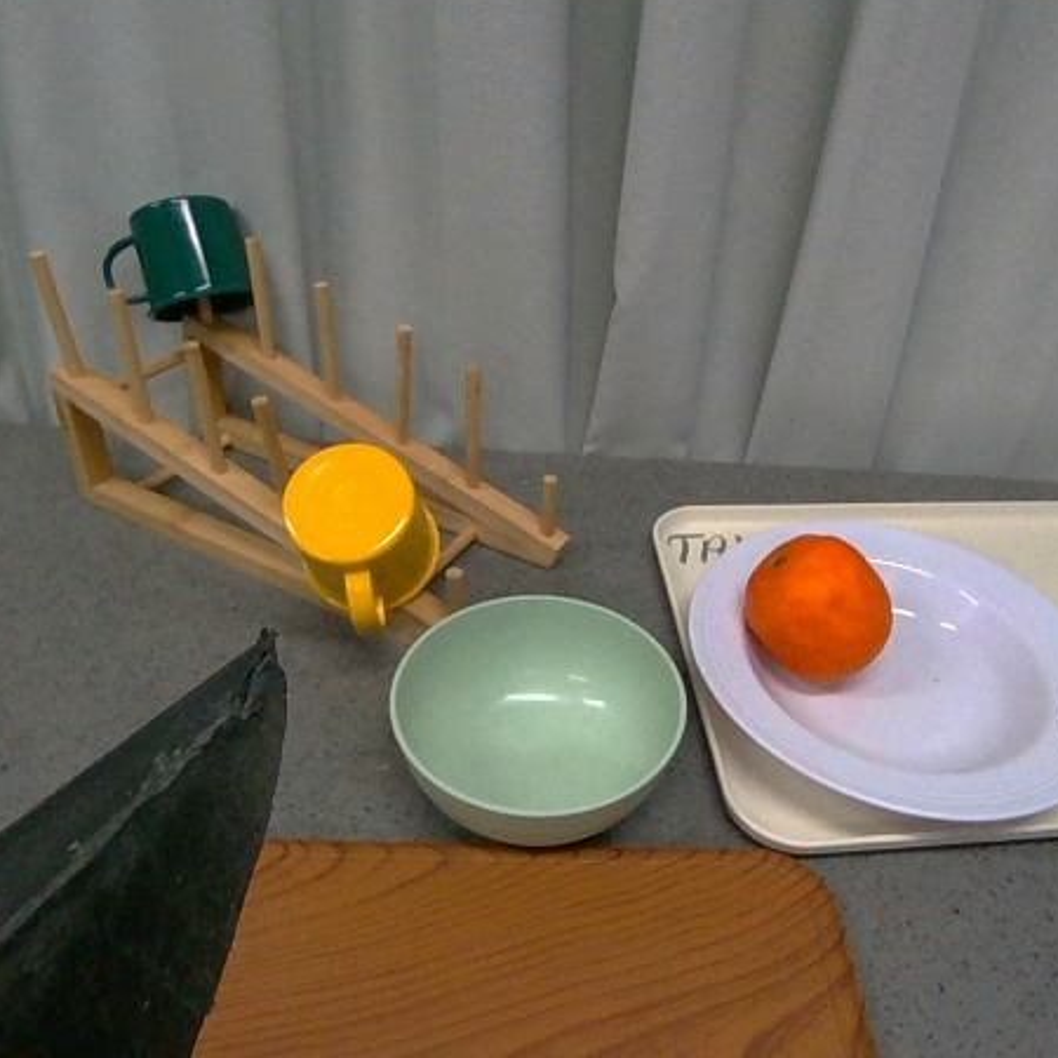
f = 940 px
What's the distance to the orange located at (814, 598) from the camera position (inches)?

18.9

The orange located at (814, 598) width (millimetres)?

77

